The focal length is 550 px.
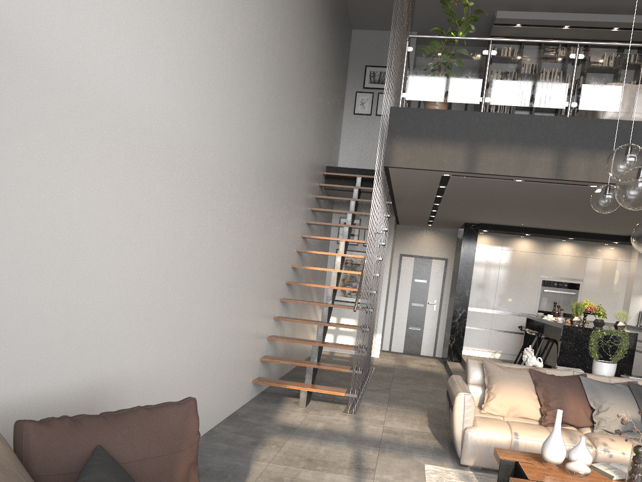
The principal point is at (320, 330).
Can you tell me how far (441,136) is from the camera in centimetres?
557

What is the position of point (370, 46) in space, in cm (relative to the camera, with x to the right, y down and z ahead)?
(90, -519, 1003)

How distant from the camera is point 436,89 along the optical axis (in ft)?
18.4

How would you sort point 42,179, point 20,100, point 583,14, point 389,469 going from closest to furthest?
1. point 20,100
2. point 42,179
3. point 389,469
4. point 583,14

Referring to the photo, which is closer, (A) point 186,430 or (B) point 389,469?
(A) point 186,430

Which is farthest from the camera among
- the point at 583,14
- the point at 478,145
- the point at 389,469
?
the point at 583,14

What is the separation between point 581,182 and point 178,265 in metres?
4.09

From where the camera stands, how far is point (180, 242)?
381cm

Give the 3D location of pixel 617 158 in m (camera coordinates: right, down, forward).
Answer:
(1.76, -1.02, 3.25)

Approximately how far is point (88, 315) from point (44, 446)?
1.08 meters

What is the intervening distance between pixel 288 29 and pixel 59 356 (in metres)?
4.71

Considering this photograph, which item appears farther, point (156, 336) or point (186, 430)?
point (156, 336)

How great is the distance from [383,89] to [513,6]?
2450 mm

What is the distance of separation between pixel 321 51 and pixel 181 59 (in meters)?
4.80

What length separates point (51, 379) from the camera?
2571mm

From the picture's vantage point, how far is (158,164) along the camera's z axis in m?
3.36

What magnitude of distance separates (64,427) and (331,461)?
2.74 m

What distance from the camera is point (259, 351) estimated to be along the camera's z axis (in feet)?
20.6

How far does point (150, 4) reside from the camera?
9.97 feet

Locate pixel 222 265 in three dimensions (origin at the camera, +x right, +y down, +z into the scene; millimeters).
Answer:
(-841, -559, 4705)

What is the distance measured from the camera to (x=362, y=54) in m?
10.1

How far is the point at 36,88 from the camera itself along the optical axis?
2245 millimetres

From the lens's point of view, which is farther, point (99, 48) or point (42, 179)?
point (99, 48)
